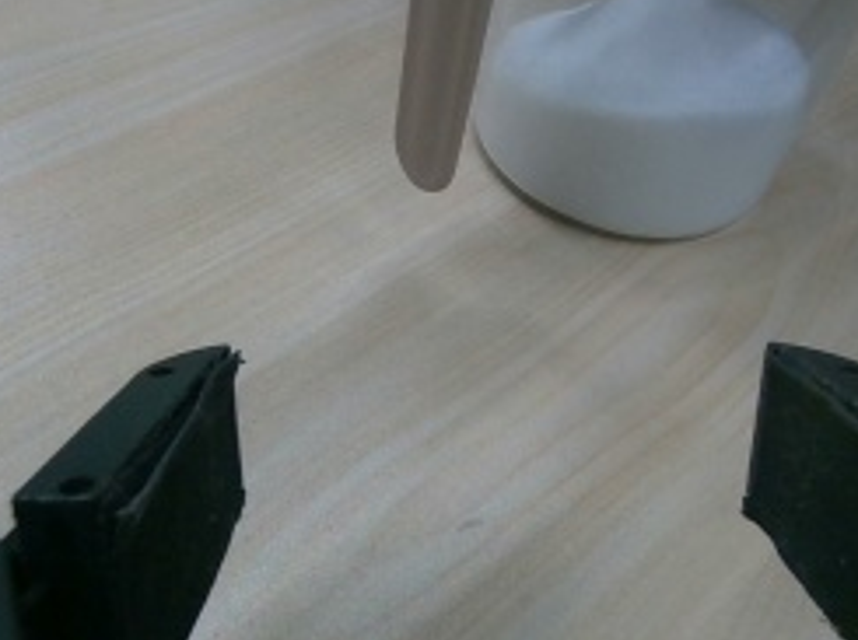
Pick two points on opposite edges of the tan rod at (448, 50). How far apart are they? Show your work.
Real size ≈ 1.3 cm
Edge pixels: (408, 42), (477, 56)
Size in the image = sqrt((477 - 408)^2 + (56 - 42)^2) = 70 px
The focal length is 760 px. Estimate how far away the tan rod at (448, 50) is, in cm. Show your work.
Depth = focal length * real size / size in the image = 760 * 1.3 / 70 = 14.1 cm
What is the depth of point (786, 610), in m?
0.128
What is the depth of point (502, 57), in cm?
16.7
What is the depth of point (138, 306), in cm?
15.5
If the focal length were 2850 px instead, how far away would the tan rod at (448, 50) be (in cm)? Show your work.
Depth = focal length * real size / size in the image = 2850 * 1.3 / 70 = 52.9 cm
